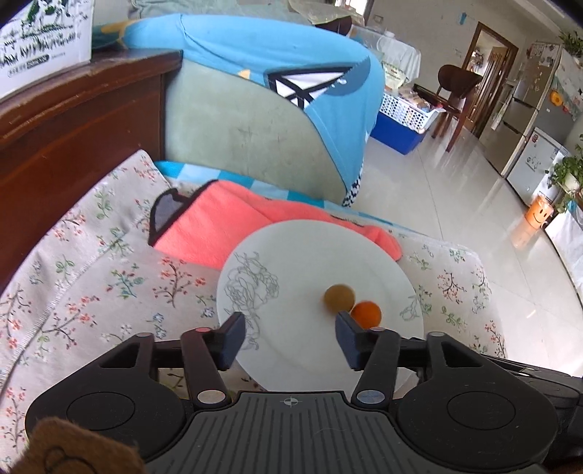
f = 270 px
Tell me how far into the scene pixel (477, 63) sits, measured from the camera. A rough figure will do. 3.0 m
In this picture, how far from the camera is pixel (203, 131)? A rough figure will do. 0.4 m
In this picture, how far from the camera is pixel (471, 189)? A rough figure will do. 1.6 m
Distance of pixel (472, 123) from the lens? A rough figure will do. 3.5 m
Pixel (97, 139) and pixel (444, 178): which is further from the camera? pixel (444, 178)
